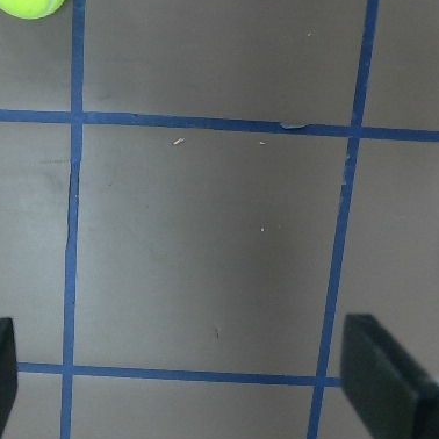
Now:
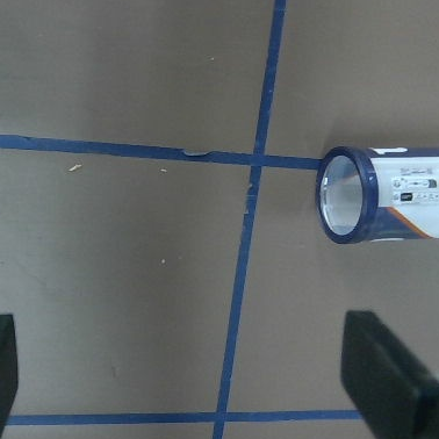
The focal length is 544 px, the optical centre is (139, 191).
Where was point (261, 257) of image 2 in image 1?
[360, 226]
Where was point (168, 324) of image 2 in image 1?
[267, 290]
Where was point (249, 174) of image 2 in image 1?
[346, 146]
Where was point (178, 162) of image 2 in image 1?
[276, 134]
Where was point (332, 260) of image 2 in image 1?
[434, 231]
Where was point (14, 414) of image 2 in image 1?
[124, 367]
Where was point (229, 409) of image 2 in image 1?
[328, 374]
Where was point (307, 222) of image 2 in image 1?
[406, 193]
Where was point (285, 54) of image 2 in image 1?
[383, 25]
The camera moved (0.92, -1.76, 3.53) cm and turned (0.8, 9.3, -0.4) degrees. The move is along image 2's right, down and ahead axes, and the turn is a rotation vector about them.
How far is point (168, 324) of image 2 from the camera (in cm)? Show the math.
Same point in image 1: (267, 290)
Lens distortion: small
Without the rotation = (267, 290) rotated by (-0.8, -9.3, 0.4) degrees = (176, 296)
Disparity in y = 296 − 324 = -28 px
Pixels from centre = 296 − 191 = 105 px
Depth = (focal length × move down − pixels from centre × move ahead) ÷ disparity = (544 × (-1.76) − 105 × 3.53) ÷ (-28) = (-957.44 − 370.65) ÷ (-28) = -1328.09 ÷ (-28) = 47.4 cm
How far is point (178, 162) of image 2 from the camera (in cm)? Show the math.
Same point in image 1: (276, 134)
Lens distortion: small
Without the rotation = (276, 134) rotated by (-0.8, -9.3, 0.4) degrees = (185, 144)
Disparity in y = 144 − 162 = -18 px
Pixels from centre = 144 − 191 = -47 px
Depth = (focal length × move down − pixels from centre × move ahead) ÷ disparity = (544 × (-1.76) − (-47) × 3.53) ÷ (-18) = (-957.44 − (-165.91)) ÷ (-18) = -791.53 ÷ (-18) = 44.0 cm
